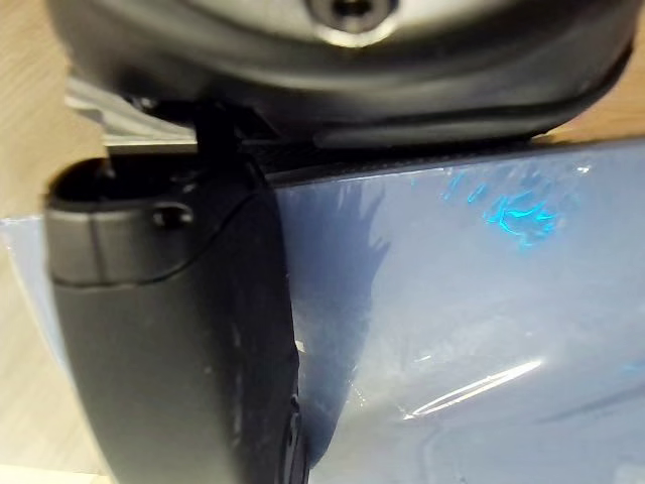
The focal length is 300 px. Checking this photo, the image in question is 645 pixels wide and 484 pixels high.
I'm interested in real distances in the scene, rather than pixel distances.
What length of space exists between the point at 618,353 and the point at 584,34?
5.50 inches

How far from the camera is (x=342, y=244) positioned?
0.266 ft

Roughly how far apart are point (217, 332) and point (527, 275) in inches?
4.11

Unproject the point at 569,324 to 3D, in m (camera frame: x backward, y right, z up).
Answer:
(-0.117, 0.093, -0.030)

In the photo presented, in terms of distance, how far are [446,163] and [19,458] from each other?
0.263 metres

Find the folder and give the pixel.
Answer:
(485, 324)

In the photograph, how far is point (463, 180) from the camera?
7.5 centimetres

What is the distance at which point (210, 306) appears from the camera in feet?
0.206

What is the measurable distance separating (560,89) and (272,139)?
0.154 feet

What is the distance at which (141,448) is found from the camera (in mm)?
60

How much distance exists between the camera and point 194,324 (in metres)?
0.061

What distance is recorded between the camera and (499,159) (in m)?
0.069

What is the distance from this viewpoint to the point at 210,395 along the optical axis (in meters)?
0.065

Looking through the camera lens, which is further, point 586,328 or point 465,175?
point 586,328

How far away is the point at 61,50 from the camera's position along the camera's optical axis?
0.138 m

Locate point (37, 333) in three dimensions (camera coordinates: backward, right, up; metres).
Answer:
(-0.157, -0.152, -0.045)

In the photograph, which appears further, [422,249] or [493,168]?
[422,249]

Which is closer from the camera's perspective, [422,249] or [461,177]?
[461,177]
